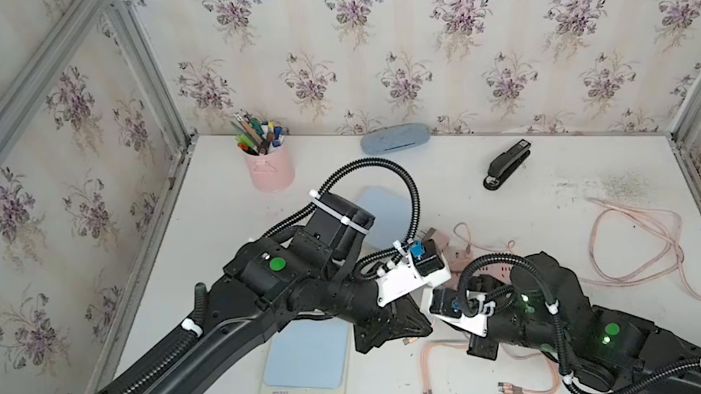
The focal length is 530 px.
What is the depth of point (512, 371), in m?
0.878
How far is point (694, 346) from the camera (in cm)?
52.7
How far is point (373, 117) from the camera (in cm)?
122.0
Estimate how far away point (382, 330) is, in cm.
59.3
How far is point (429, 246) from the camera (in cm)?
60.3
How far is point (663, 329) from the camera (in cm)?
55.3
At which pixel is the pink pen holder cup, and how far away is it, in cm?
(274, 172), 105.5 cm
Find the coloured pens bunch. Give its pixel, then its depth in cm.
(258, 138), 107.4 cm
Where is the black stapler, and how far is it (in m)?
(502, 167), 1.104 m
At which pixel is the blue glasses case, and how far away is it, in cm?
(381, 141), 116.9 cm
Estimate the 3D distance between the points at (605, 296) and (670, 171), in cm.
38.1
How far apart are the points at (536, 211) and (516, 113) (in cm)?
26.0
